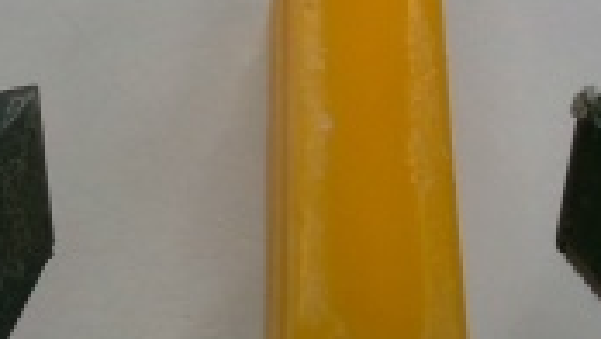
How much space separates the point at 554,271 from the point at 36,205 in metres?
0.14

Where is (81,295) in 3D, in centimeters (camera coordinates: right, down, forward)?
(-5.5, 3.1, 18.5)

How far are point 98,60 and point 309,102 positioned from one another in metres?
0.09

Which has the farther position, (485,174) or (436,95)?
(485,174)

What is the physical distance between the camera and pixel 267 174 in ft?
0.66

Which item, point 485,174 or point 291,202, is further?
point 485,174

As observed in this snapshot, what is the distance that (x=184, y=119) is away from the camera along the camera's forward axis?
20.2cm

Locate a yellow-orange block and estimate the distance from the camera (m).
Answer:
(367,119), 0.140 m

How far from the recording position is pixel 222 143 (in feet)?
0.66

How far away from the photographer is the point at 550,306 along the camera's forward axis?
0.647 feet

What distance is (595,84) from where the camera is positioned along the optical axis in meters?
0.22

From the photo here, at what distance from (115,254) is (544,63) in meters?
0.13

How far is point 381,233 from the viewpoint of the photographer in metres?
0.13

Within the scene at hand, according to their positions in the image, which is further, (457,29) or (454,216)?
(457,29)

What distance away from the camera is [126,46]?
0.21 m

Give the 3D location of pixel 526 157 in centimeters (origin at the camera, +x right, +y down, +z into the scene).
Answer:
(6.2, -0.3, 20.9)

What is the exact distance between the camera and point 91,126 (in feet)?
0.65

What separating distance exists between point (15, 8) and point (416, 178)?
0.13 meters
